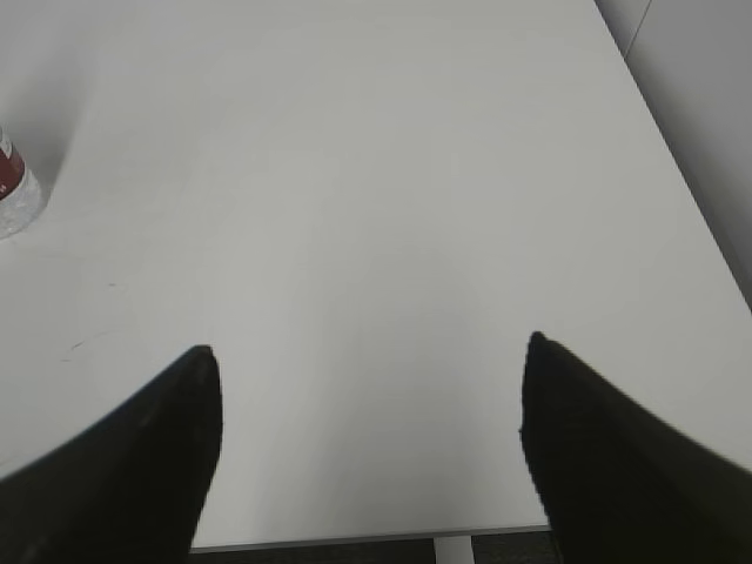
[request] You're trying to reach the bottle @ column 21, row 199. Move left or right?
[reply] Left
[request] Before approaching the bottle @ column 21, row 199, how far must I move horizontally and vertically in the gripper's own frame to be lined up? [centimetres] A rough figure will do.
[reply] Left: 23 centimetres, then down: 5 centimetres
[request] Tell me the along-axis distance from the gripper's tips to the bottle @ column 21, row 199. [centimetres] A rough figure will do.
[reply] About 29 centimetres
